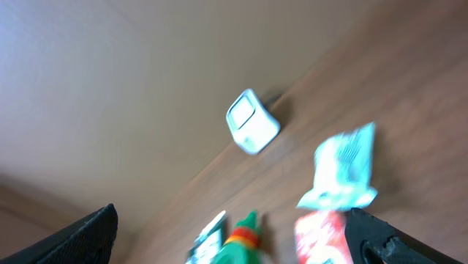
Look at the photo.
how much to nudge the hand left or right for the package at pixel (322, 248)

The left-right offset of the package at pixel (322, 248) with respect to the end effector is 8.9 centimeters to the right.

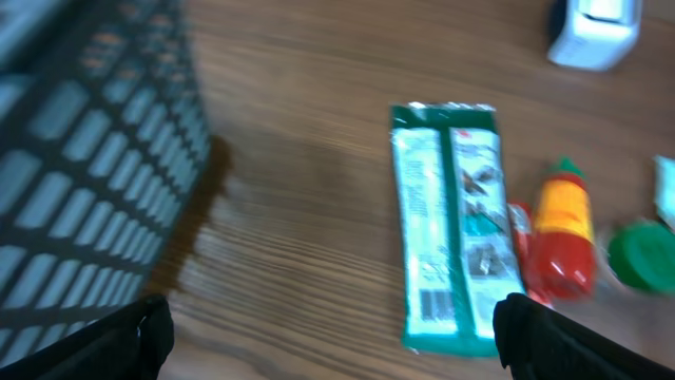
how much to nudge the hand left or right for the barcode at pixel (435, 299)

The left-right offset of the barcode at pixel (435, 299) with respect to the end effector is 9.9 centimeters to the right.

